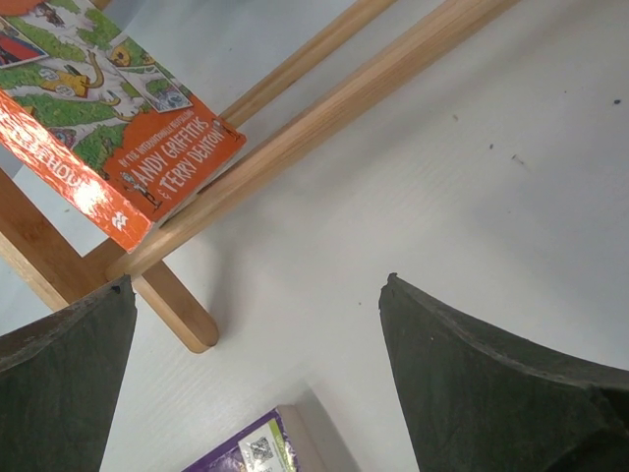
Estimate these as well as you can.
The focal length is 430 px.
Please say distance from gripper finger tip until the purple book near column 272, row 447. Give it in cm. Roughly is fine. Estimated at 13cm.
On which side, left or right, of the fingers is the orange book near column 34, row 63? I'm going with left.
how far in front of the tool tip is the orange book near column 34, row 63, along the approach
Give it in cm. Roughly is fine. Roughly 11cm.
